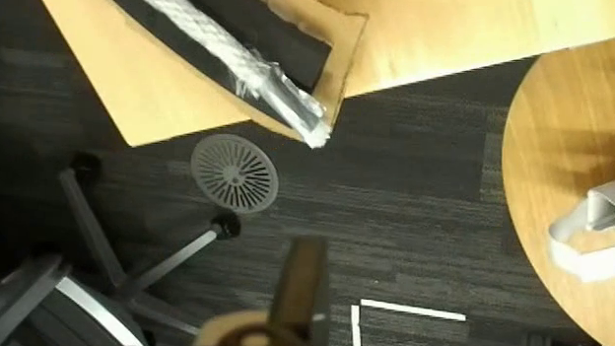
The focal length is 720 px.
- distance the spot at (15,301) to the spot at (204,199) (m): 0.51
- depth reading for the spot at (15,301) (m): 1.59
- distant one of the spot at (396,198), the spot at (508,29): spot at (396,198)
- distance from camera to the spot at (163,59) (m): 0.63
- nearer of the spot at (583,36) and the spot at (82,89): spot at (583,36)
